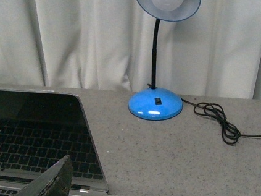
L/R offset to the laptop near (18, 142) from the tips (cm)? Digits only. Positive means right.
-18.6

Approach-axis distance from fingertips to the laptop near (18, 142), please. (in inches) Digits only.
7.5

